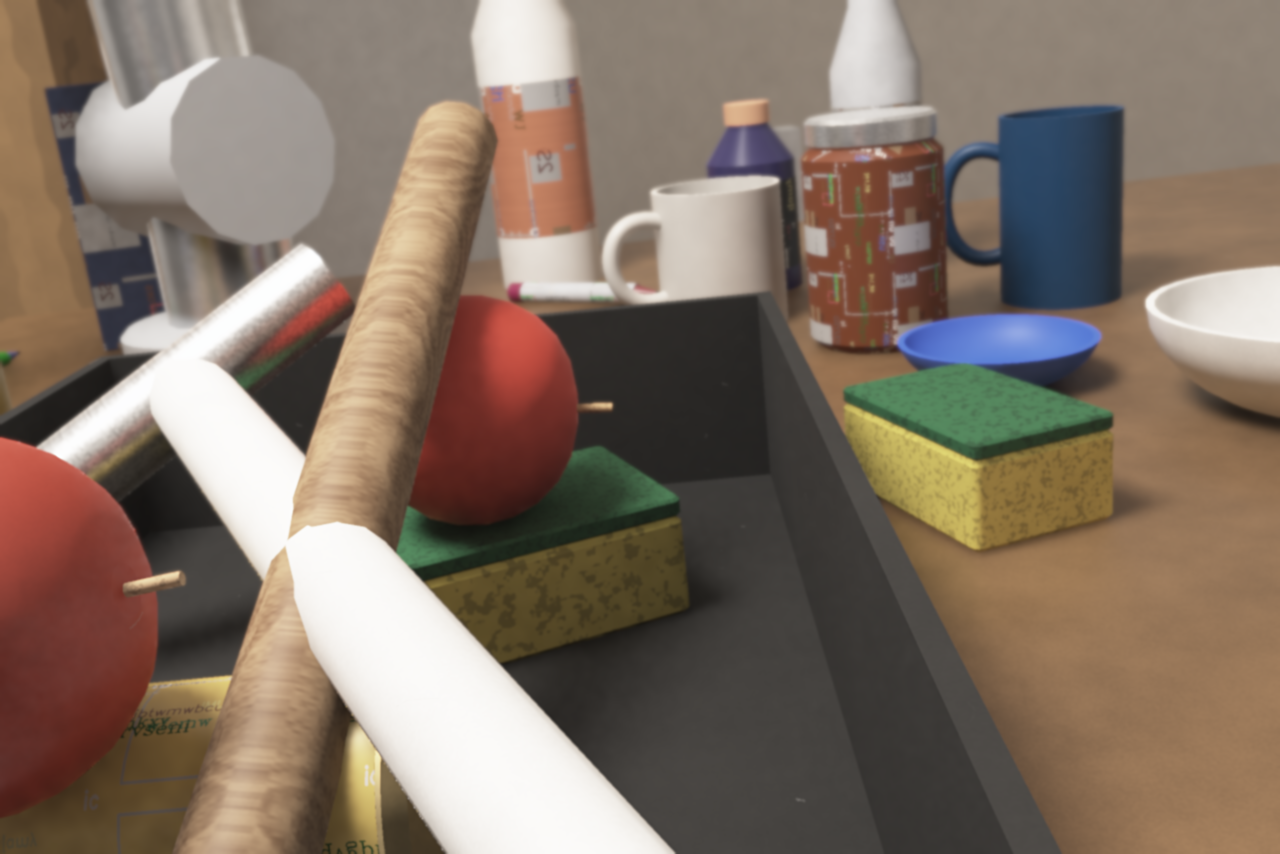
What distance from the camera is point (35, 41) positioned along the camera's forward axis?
1.445m

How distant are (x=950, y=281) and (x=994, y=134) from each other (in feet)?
7.773

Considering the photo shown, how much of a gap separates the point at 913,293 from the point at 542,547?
13.86 inches

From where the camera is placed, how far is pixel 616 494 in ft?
1.236

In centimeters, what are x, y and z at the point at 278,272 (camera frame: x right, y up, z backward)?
(-10.9, 4.7, -37.6)

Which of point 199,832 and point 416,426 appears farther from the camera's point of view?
point 416,426

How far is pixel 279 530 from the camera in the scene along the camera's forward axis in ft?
0.854

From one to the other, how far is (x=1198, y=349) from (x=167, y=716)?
1.321 feet

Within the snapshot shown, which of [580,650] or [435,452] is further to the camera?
[580,650]

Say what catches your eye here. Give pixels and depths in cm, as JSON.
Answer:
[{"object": "marker", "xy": [568, 292], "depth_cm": 86.4}, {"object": "sponge", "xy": [982, 453], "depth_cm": 39.6}]

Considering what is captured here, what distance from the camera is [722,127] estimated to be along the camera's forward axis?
12.058ft

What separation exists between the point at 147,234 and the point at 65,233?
847 mm

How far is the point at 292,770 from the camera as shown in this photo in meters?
0.219

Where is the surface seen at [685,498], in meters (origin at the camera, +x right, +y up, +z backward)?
(0.017, -0.027, -0.475)

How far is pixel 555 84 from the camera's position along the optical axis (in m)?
0.887

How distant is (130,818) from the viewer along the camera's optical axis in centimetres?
23.0

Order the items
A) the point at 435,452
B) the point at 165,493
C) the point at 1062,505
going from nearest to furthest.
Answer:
the point at 435,452, the point at 1062,505, the point at 165,493

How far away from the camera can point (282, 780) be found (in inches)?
8.55
